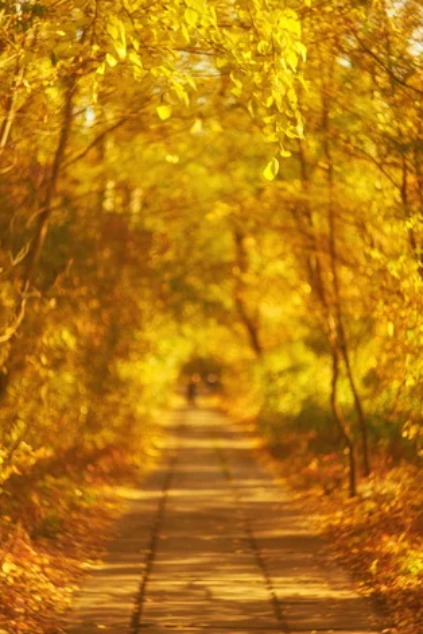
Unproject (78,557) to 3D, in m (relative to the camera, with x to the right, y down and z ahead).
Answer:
(-1.35, 2.45, 11.97)

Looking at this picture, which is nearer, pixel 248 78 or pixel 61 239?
pixel 248 78

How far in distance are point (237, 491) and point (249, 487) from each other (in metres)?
0.72

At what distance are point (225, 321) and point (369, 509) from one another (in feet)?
90.0

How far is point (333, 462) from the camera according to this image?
64.2 ft

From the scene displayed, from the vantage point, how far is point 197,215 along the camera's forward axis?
2394 cm

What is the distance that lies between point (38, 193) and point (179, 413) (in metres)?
36.3

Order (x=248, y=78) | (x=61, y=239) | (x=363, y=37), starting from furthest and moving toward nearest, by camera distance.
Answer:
(x=61, y=239) > (x=363, y=37) > (x=248, y=78)

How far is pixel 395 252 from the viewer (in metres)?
12.3

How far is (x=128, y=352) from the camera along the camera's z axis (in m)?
22.8

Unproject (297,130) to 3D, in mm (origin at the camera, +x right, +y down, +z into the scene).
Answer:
(544, -1187, 7497)

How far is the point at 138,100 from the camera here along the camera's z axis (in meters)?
12.7

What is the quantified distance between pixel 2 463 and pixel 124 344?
43.4ft

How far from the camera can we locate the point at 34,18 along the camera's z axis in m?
8.11

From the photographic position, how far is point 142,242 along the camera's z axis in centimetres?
2056

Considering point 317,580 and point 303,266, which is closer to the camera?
point 317,580

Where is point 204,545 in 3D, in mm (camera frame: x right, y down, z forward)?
(-81, 2485, 12809)

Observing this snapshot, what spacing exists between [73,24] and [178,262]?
14.3m

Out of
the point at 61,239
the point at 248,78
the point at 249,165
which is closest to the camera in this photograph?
the point at 248,78

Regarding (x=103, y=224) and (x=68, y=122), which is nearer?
(x=68, y=122)

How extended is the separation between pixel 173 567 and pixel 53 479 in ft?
15.9

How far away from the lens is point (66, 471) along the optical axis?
17.8 metres

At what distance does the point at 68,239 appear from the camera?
1621cm
